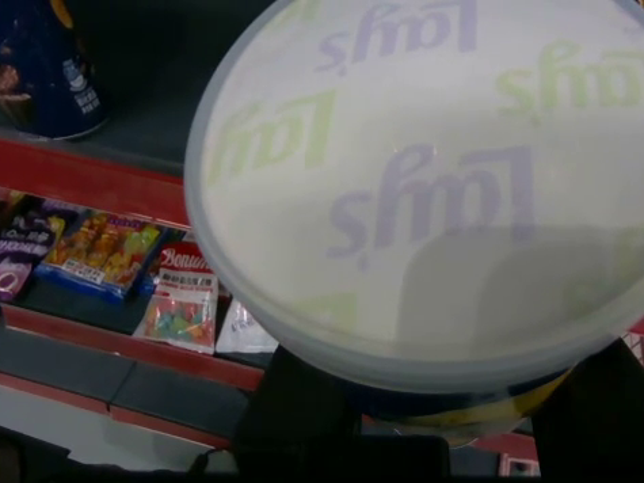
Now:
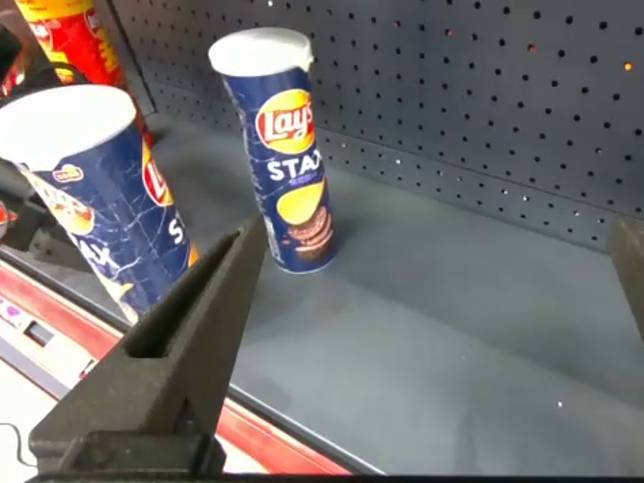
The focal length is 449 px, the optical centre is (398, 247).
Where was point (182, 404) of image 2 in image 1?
on the gripper
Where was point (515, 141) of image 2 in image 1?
out of view
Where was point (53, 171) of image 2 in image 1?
out of view
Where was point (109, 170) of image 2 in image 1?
out of view
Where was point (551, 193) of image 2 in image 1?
out of view
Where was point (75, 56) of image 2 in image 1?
out of view
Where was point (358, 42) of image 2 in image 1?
out of view
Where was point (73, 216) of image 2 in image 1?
out of view
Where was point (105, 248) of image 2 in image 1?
out of view
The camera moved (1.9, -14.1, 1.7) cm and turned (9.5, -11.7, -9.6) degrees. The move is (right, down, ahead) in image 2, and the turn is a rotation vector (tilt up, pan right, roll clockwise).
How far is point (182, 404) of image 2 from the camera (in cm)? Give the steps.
Same point in image 1: it moves with the camera, so can't triangulate
Depth by eye ≈ 7.8 cm
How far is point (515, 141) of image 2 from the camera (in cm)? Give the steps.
Same point in image 1: out of view, so can't triangulate
Depth by eye ≈ 42.2 cm
